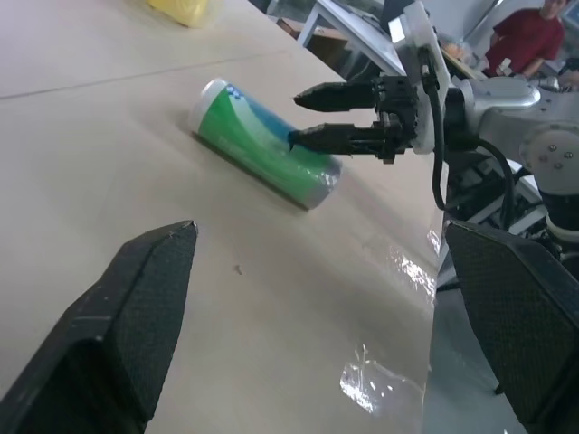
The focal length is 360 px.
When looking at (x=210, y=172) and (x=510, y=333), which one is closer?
(x=510, y=333)

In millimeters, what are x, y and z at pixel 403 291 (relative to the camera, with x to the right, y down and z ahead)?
(103, 66, 321)

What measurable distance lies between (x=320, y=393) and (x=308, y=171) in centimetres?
18.4

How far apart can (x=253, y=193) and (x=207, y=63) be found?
210 millimetres

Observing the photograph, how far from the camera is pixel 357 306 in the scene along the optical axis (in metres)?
0.274

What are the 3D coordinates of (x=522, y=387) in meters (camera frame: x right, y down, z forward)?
(0.045, 0.033, 0.068)

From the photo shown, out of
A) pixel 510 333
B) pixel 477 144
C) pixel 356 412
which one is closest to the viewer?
pixel 510 333

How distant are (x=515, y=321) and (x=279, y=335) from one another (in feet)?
0.537

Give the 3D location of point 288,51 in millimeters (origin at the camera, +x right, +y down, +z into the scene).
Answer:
(-2, -288, 613)

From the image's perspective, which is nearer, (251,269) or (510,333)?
(510,333)

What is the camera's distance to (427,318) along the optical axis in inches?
12.29

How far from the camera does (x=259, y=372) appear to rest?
0.194 metres

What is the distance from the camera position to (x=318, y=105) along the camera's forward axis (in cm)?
35.2

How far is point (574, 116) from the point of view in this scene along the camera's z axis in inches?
10.46

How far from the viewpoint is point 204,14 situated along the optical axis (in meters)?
0.471

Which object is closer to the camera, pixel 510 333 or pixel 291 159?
pixel 510 333

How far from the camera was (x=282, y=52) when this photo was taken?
59.3 cm

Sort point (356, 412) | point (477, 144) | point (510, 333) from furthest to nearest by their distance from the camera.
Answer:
point (477, 144) → point (356, 412) → point (510, 333)

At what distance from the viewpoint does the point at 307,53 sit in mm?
671

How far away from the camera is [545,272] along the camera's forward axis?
2.65 inches

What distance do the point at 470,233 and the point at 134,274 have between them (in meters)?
0.078

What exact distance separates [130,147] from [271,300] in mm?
148

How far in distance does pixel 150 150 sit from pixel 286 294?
146 mm
